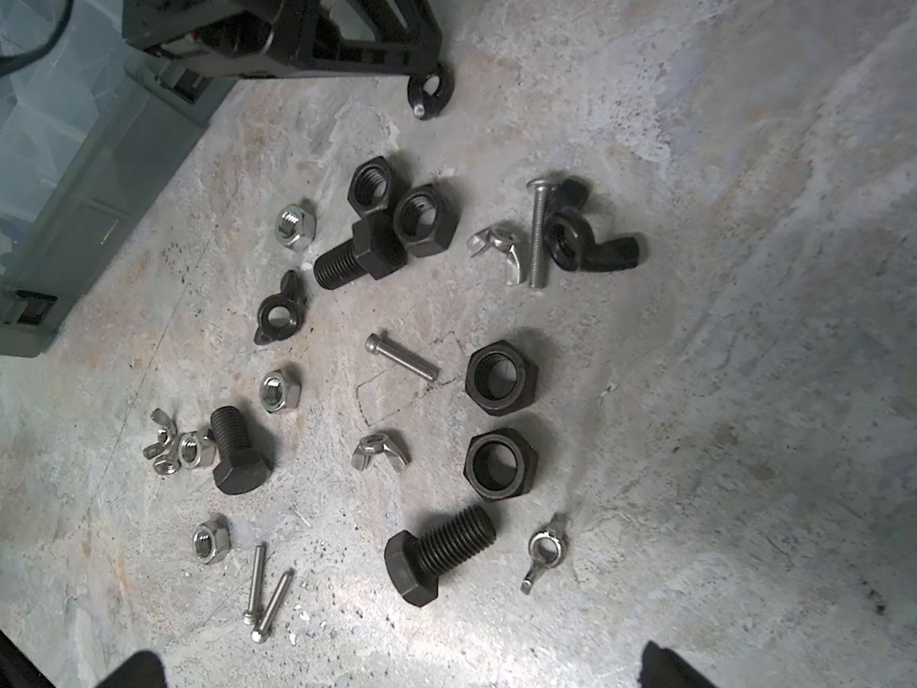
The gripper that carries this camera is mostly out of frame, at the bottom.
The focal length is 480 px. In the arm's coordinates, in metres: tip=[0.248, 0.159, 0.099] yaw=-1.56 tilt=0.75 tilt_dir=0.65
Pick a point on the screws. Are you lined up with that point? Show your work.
Screws: at (441, 556)
Going straight down, the gripper lands at: (517, 581)
Offset right in the image ≈ -0.024 m
Offset up in the image ≈ 0.008 m
Image right, in the arm's axes = (cos(yaw), sin(yaw)) = (cos(-1.56), sin(-1.56)) = (0.011, -1.000)
Image up, in the arm's axes = (-sin(yaw), cos(yaw)) = (1.000, 0.011)
Move = offset right × image right + offset up × image up = -0.024 × (0.011, -1.000) + 0.008 × (1.000, 0.011) = (0.008, 0.024) m
Goal = tip + move = (0.248, 0.159) + (0.008, 0.024) = (0.256, 0.183) m
Distance to move = √(0.008² + 0.024²) = 0.025 m
Lined up (within 0.02 m)? 0.025 ≥ 0.02, so no
